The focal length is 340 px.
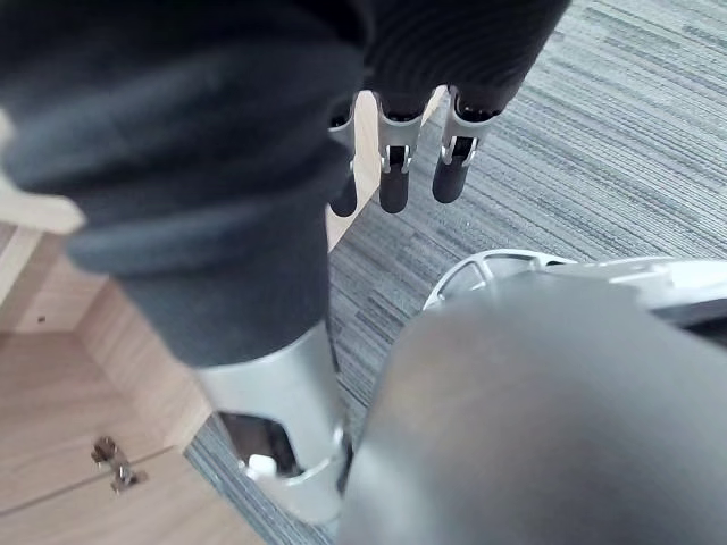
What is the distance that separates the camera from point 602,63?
1.911 ft

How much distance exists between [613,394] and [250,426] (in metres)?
0.107

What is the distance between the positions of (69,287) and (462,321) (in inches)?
32.39

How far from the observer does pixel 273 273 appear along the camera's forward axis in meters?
0.055

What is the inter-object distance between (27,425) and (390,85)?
73.0 centimetres

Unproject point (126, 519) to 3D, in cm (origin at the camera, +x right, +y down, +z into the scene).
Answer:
(-35.3, 36.5, 53.3)

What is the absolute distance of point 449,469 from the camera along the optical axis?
105 mm

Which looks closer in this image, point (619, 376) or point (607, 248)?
point (619, 376)

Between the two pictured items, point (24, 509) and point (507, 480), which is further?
point (24, 509)

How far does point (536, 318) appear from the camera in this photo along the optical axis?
0.135 m

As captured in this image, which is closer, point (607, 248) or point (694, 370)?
point (694, 370)

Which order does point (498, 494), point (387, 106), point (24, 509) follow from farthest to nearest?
point (24, 509) → point (387, 106) → point (498, 494)

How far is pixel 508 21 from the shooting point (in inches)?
2.46

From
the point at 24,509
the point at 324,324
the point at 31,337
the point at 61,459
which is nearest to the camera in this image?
the point at 324,324

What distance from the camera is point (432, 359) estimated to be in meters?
0.136

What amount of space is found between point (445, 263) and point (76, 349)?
0.757m

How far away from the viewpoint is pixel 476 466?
104 millimetres

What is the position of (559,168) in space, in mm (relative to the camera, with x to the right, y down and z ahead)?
(357, -203, 595)

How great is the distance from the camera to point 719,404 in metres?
0.097

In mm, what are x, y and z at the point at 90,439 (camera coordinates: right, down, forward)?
(-446, 262, 583)

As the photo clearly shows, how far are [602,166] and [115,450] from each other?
0.964 metres

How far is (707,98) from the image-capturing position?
0.528m

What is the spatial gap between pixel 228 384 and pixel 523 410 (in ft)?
0.303
